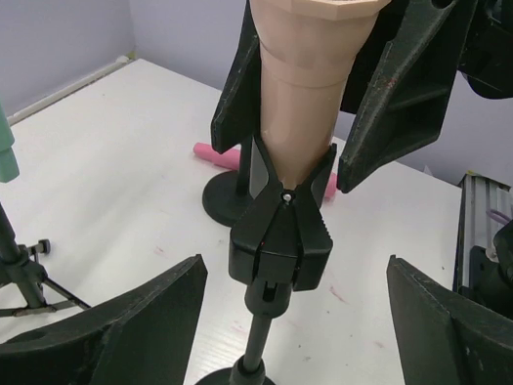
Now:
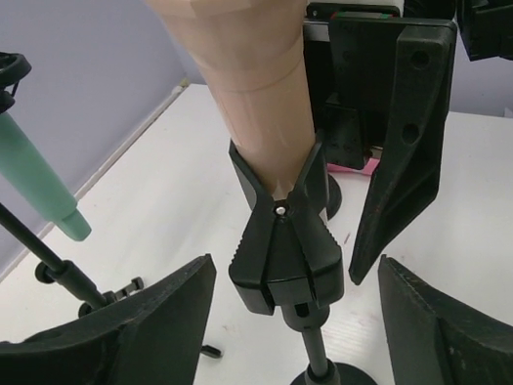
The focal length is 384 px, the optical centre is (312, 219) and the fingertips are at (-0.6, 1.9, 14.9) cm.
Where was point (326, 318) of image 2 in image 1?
[284, 310]
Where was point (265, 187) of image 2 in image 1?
[277, 174]
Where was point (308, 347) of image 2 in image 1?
[252, 335]
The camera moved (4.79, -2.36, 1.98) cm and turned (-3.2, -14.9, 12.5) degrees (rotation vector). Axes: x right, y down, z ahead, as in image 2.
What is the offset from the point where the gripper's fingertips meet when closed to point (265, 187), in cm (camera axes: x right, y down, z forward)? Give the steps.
Same point in image 1: (277, 174)
Lens distortion: small
Corrected for the turn = (277, 174) rotated by (3.2, 14.9, -12.5) degrees = (365, 150)
Shift in x = 365 - 265 = 100 px
Pixels from centre = 365 - 312 = 53 px
Depth = (focal length * move right - pixels from centre * move ahead) / shift = (384 * 4.79 - 53 * 1.98) / 100 = (1839.36 - 104.94) / 100 = 1734.42 / 100 = 17.3 cm
Right of the camera = (x - centre x) * depth / focal length = (265 - 312) * 17.3 / 384 = -2.1 cm
Down from the camera = (y - centre y) * depth / focal length = (187 - 219) * 17.3 / 384 = -1.4 cm
Offset = (right, down, depth) - fingertips = (-2.1, -1.4, 17.3) - (-0.6, 1.9, 14.9) = (-1.5, -3.3, 2.4) cm
Would the fingertips close on that exact spot? no
